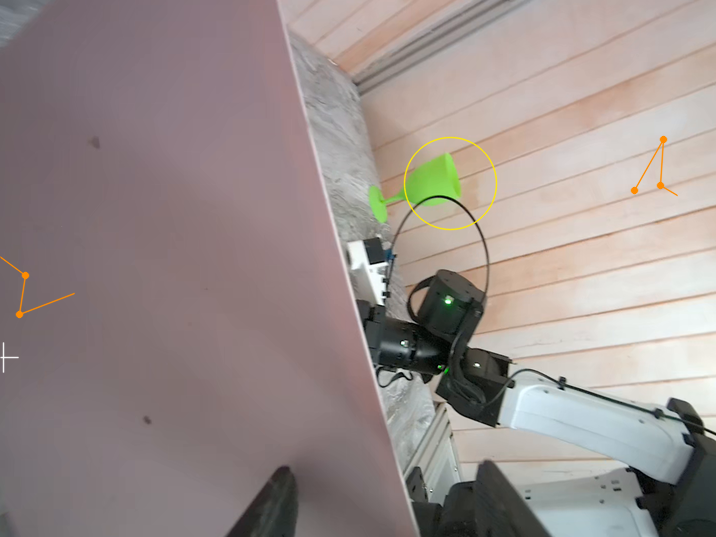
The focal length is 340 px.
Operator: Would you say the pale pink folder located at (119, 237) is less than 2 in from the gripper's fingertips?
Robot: nope
